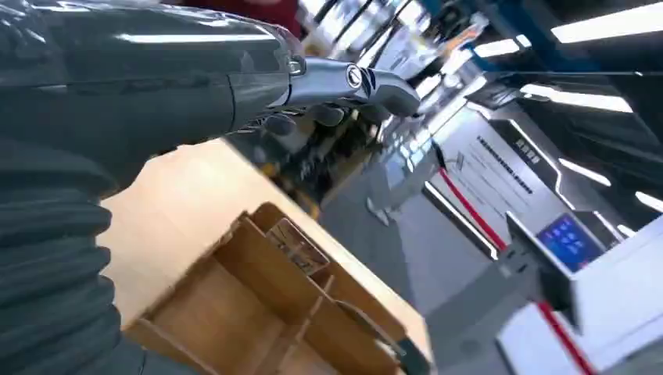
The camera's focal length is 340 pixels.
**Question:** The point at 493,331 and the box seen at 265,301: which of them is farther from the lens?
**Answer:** the point at 493,331

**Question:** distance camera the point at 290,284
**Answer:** approx. 298 millimetres

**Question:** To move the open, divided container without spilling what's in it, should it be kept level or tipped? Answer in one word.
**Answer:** Level

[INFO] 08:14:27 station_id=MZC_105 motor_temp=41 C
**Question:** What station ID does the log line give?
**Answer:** MZC_105

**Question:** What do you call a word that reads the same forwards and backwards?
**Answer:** A palindrome

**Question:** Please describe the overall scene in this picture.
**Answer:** A grey and black robotic hand and arm reach in from the left, above a pale tabletop with an open brown compartment box on it. The view is tilted, and behind it is a blurry indoor space with a grey floor, bright strip lights, white walls and a blue screen.

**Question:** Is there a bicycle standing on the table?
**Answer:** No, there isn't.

